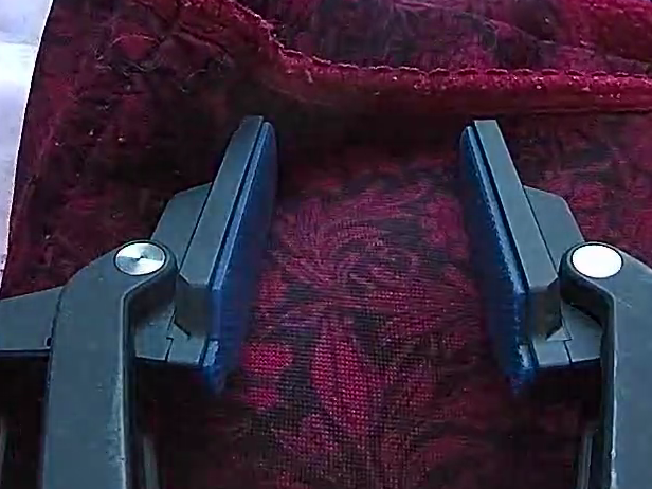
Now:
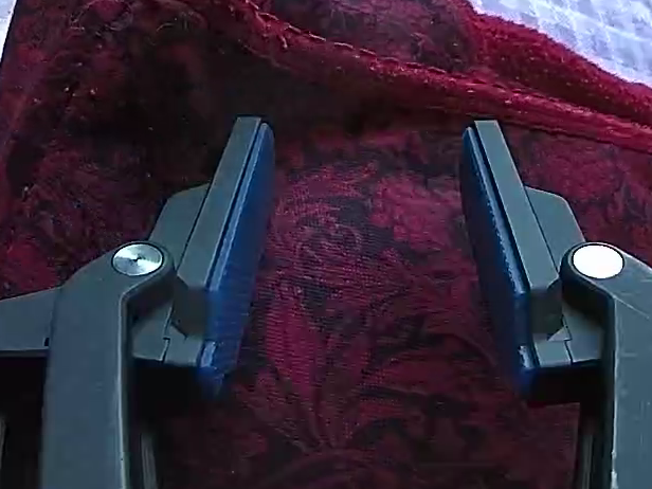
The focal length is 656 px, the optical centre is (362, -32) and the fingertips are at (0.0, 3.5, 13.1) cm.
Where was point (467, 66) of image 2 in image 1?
[559, 45]
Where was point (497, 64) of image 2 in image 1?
[598, 35]
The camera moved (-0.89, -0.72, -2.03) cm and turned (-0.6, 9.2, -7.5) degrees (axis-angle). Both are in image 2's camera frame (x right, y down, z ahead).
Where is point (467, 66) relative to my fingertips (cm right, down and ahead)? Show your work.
In image 1: (559, 45)
Lens distortion: too large to triangulate
Depth by eye ≈ 19.9 cm
Right of the camera = (x - centre x) * depth / focal length = (467 - 362) * 19.9 / 656 = 3.2 cm
Down from the camera = (y - centre y) * depth / focal length = (66 - (-32)) * 19.9 / 656 = 3.0 cm
From the fingertips = (right, down, depth) - fingertips = (3.2, 3.0, 19.9) - (0.0, 3.5, 13.1) = (3.2, -0.5, 6.8) cm
Would the fingertips close on that exact spot? no
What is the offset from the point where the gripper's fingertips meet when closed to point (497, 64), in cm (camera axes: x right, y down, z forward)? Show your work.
In image 1: (598, 35)
Lens distortion: too large to triangulate
Depth by eye ≈ 21.1 cm
Right of the camera ≈ 4.5 cm
Down from the camera ≈ 3.1 cm
From the fingertips = (right, down, depth) - fingertips = (4.5, 3.1, 21.1) - (0.0, 3.5, 13.1) = (4.5, -0.4, 8.0) cm
Would the fingertips close on that exact spot? no
